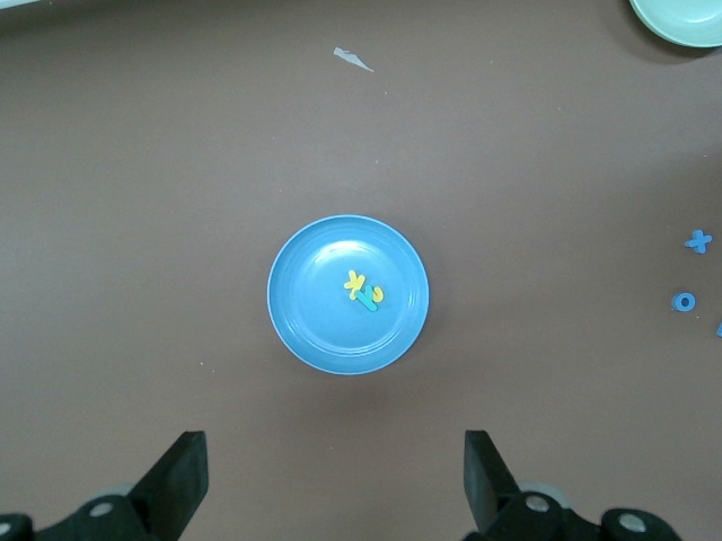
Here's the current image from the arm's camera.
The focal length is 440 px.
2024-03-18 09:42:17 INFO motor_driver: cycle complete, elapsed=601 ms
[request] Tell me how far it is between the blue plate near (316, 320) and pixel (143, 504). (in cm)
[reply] 44.3 cm.
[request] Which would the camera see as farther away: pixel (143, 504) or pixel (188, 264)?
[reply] Pixel (188, 264).
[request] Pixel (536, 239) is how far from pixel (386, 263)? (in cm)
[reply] 19.3 cm.
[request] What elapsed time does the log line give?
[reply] 601 ms
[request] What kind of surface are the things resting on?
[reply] A plain grey-brown surface
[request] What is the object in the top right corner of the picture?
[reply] It is a pale green round dish, partly cut off by the edge of the picture.
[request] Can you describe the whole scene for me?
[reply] A blue plate holding a few small yellow and teal pieces sits near the middle of a plain grey-brown surface. A few small blue pieces lie near the right edge, with part of a pale green dish in the top right corner and a small whitish scrap near the top. Two black gripper parts reach in from the bottom.
